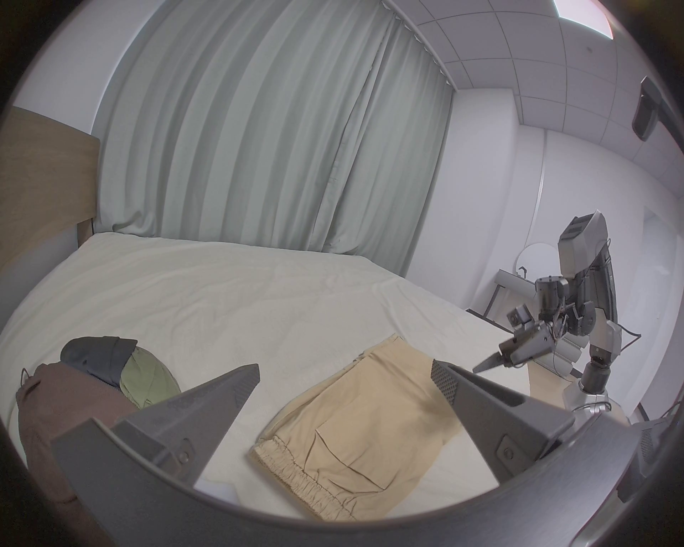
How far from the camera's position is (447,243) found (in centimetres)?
192.2

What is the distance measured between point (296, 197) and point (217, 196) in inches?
19.91

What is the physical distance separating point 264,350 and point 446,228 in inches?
85.63

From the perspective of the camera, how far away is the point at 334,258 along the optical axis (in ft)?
4.45

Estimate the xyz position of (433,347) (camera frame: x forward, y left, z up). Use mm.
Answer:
(530, -290, -232)

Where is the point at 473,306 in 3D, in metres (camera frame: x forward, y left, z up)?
(2.187, -1.798, -0.444)

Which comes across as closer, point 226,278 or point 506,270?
point 226,278

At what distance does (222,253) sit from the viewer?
79.9 cm

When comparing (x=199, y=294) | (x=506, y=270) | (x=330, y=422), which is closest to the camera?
(x=330, y=422)

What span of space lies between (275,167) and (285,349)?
1.06 meters

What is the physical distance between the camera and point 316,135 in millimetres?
1038

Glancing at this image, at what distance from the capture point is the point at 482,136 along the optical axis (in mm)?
1490

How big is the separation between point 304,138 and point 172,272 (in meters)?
1.05

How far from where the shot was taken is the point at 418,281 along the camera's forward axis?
2.15m

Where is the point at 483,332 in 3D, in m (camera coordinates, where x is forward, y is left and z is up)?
(0.763, -0.712, -0.291)

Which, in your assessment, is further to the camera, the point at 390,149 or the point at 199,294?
the point at 390,149

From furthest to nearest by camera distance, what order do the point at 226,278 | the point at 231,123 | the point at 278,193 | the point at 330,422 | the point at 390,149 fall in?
1. the point at 390,149
2. the point at 278,193
3. the point at 231,123
4. the point at 226,278
5. the point at 330,422

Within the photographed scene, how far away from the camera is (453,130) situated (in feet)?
5.54

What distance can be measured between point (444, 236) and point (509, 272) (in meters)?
0.94

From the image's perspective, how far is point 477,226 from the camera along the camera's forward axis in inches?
66.74

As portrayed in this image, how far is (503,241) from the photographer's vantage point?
76.08 inches

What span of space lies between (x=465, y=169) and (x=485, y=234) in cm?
78.2

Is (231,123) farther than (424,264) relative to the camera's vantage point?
No
